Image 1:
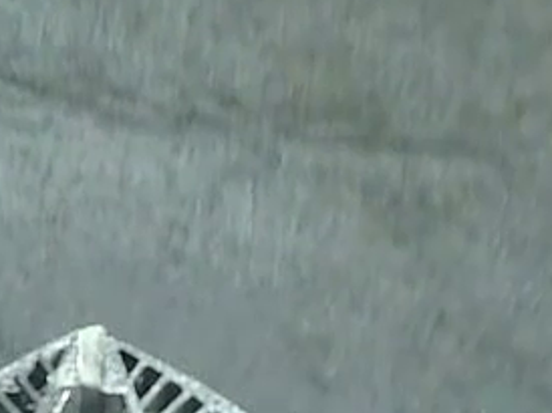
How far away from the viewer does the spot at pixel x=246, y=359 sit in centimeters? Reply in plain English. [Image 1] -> Relative to the camera, the spot at pixel x=246, y=359 sits at a depth of 16.9 cm.
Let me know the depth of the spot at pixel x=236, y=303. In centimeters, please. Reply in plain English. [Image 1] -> The distance from the camera to the spot at pixel x=236, y=303 is 17.3 cm.
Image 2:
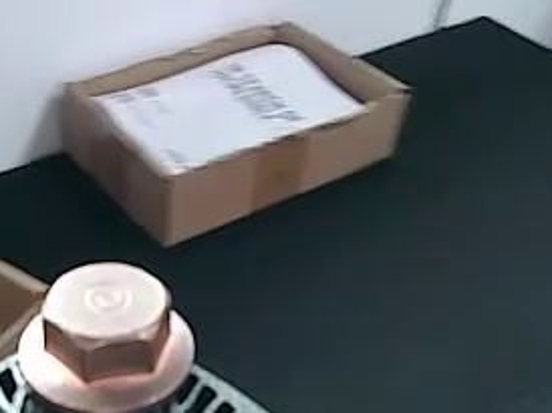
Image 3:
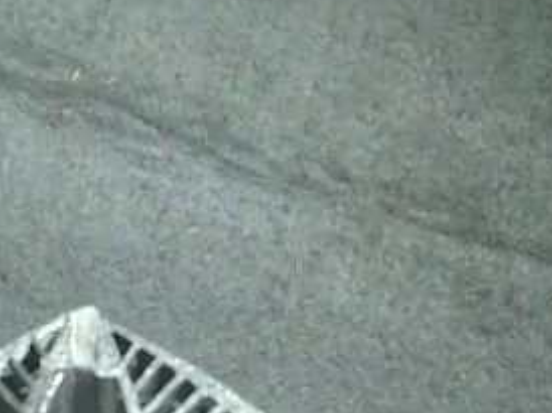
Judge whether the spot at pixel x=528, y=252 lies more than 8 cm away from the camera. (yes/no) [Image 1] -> Yes.
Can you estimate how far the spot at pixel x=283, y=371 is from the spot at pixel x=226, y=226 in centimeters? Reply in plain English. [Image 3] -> The distance of the spot at pixel x=226, y=226 from the spot at pixel x=283, y=371 is about 3.1 cm.
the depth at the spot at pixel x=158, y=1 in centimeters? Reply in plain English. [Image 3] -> Measured from the camera, the spot at pixel x=158, y=1 is 20.6 cm away.
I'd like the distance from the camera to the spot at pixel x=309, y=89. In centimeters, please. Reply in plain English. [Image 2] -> The photo places the spot at pixel x=309, y=89 at a depth of 61.3 cm.
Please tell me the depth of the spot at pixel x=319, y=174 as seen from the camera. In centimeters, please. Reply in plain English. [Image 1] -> The spot at pixel x=319, y=174 has a depth from the camera of 18.8 cm.
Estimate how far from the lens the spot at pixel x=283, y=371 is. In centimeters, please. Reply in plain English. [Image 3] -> The distance from the camera to the spot at pixel x=283, y=371 comes out to 17.8 cm.
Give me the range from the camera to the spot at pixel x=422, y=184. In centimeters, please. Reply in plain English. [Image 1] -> The scene depth at the spot at pixel x=422, y=184 is 19.3 cm.
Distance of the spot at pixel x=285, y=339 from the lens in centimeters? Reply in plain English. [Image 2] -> Along the camera's viewing axis, the spot at pixel x=285, y=339 is 48.0 cm out.
